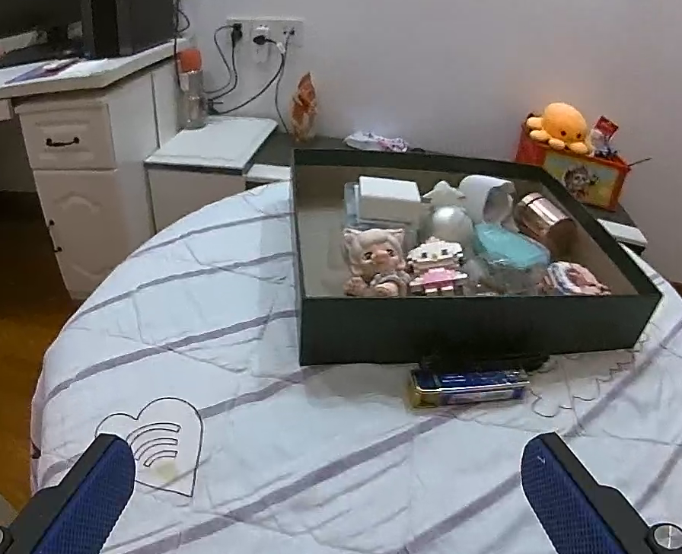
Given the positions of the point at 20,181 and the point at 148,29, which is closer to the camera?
the point at 148,29

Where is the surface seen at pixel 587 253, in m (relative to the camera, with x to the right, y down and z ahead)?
(0.236, -0.025, 0.405)

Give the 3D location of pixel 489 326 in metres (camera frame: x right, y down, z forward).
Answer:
(0.097, 0.031, 0.294)

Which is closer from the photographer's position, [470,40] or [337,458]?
[337,458]

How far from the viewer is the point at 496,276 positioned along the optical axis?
14.03 inches

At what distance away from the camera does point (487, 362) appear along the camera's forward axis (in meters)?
0.30

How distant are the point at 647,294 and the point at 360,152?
29.9 cm

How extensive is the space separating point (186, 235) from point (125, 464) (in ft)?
1.08

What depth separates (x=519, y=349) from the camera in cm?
31.4

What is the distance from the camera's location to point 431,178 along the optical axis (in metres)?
0.48

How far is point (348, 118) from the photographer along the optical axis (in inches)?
58.34

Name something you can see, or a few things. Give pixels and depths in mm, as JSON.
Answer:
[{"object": "white cup", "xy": [492, 195], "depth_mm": 436}, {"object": "copper-coloured can", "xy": [545, 222], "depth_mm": 416}]

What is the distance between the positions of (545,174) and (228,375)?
1.299 feet

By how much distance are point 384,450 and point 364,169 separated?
300 mm

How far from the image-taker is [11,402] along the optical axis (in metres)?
1.00

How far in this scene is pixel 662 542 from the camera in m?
0.06

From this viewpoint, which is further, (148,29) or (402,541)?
(148,29)

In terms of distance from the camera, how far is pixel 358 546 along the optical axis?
200mm
